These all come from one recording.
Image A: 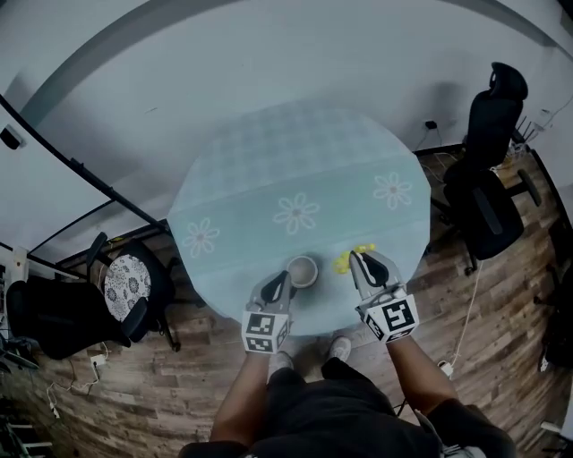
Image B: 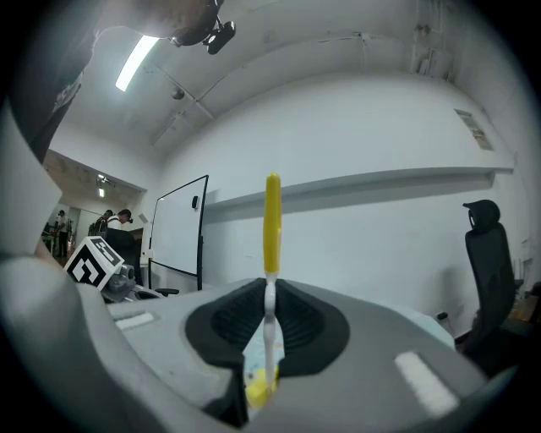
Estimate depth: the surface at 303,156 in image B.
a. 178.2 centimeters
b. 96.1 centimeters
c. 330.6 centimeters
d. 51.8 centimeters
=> b
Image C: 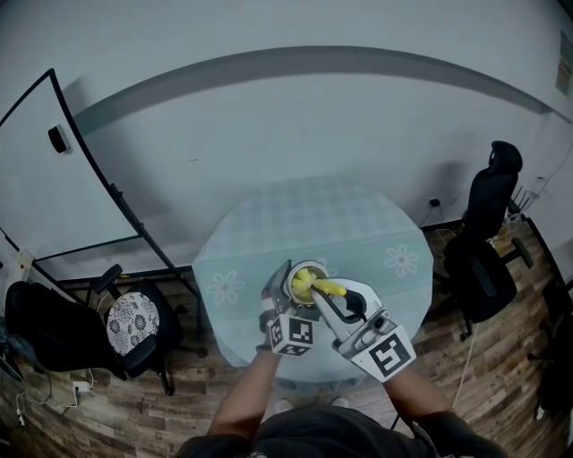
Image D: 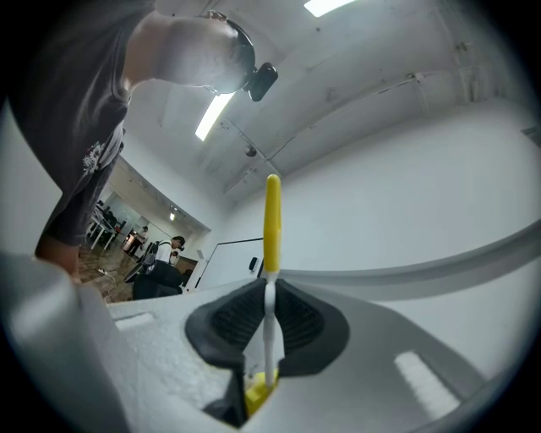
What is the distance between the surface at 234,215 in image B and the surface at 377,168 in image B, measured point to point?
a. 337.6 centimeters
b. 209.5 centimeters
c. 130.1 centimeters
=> c
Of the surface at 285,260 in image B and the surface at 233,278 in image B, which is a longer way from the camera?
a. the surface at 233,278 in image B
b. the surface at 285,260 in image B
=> a
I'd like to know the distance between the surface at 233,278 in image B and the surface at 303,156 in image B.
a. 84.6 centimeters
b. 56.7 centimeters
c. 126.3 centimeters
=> c
